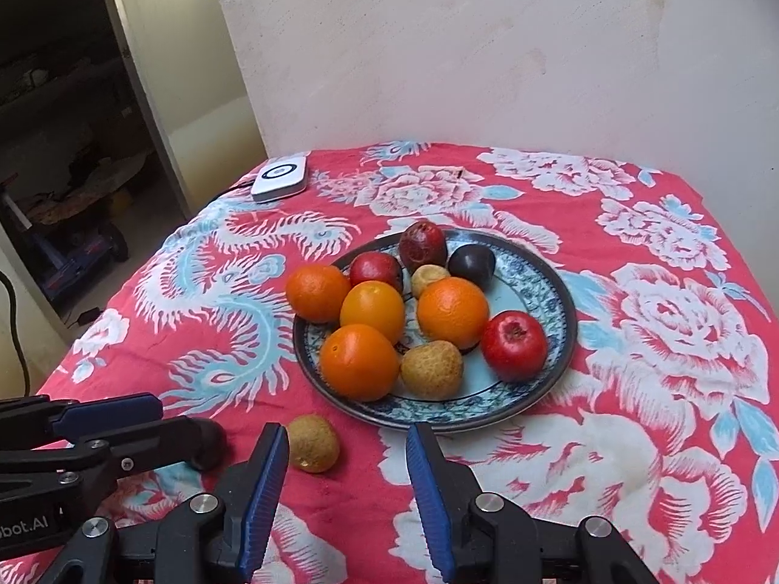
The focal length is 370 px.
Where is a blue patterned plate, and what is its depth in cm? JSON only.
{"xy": [555, 293], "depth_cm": 17.8}
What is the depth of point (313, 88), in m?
0.39
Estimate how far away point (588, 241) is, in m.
0.23
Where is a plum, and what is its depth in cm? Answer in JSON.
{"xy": [212, 445], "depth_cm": 15.4}
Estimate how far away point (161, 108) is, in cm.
112.5
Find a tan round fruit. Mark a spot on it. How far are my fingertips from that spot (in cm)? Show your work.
Where the fingertips would meet: at (352, 439), depth ~ 12.9 cm
Tan round fruit: at (312, 443), depth ~ 14.1 cm
Forward = object depth - fingertip depth = 14.1 - 12.9 = 1.2 cm
Right of the fingertips ~ -1.5 cm
Down from the fingertips ~ 0.5 cm
Distance = sqrt(forward**2 + right**2 + down**2) = sqrt(1.2**2 + (-1.5)**2 + 0.5**2) = 2.0 cm
